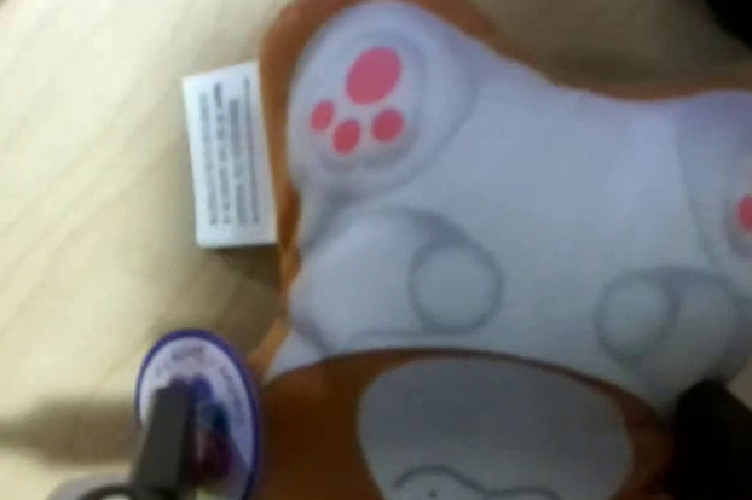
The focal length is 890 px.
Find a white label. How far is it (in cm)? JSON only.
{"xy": [232, 204], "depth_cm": 17.1}
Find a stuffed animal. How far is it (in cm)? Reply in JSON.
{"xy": [554, 232], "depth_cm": 13.1}
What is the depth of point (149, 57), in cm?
17.3
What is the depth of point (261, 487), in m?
0.139
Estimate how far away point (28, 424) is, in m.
0.187
